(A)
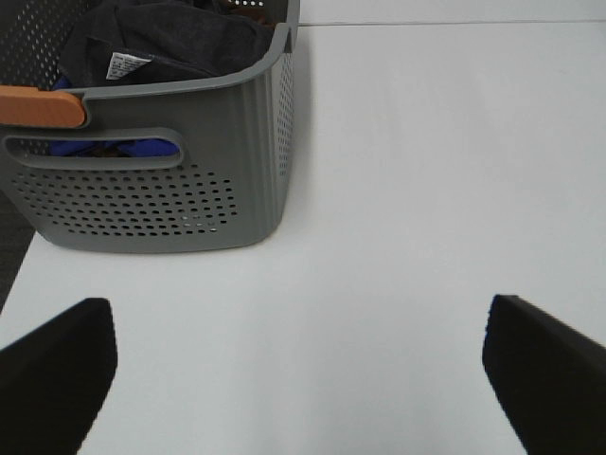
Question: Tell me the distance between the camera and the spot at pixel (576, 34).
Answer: 66.1 centimeters

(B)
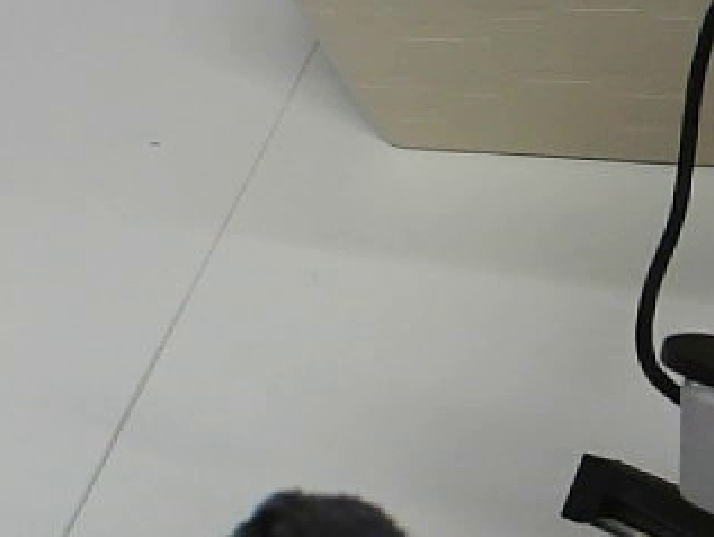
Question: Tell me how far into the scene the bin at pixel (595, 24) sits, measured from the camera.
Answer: 57.1 centimeters

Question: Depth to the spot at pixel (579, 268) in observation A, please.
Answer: 41.8 centimeters

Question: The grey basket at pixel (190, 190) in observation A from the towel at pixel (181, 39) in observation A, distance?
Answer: 20.2 centimeters

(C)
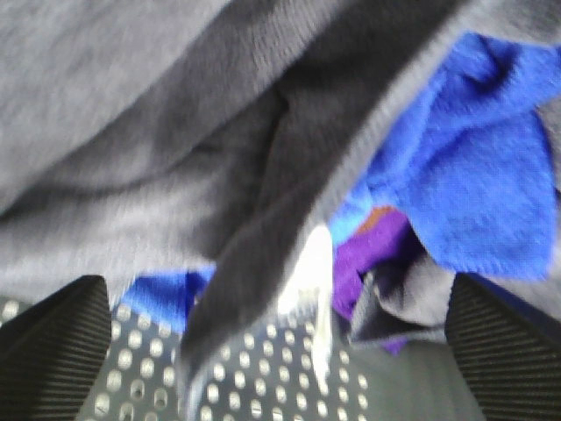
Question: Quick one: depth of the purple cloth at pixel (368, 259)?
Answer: 21.0 centimeters

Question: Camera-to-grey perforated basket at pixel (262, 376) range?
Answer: 21.1 centimeters

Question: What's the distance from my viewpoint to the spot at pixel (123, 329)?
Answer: 20.1 centimeters

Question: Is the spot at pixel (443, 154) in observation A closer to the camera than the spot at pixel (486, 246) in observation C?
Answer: no

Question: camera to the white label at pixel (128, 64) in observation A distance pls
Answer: 42.7 centimeters

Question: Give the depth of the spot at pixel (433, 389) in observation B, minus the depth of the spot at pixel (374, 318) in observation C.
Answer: 42.0 centimeters

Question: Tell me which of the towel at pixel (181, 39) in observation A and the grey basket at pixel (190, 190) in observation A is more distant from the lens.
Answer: the towel

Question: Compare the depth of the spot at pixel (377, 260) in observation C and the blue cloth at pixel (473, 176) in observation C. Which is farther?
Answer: the spot at pixel (377, 260) in observation C

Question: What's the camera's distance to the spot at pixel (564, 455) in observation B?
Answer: 60.1 centimeters

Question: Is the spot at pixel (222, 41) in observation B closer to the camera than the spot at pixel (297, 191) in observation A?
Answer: no

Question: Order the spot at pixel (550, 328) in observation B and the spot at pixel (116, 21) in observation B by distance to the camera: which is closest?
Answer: the spot at pixel (550, 328) in observation B

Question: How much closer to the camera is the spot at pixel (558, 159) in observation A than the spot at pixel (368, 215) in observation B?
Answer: 23.0 centimeters

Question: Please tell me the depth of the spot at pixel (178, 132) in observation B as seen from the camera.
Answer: 84.3 centimeters

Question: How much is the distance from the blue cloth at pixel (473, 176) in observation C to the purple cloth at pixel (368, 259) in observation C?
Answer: 7.9 centimeters

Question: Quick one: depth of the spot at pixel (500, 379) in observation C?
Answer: 9.8 centimeters

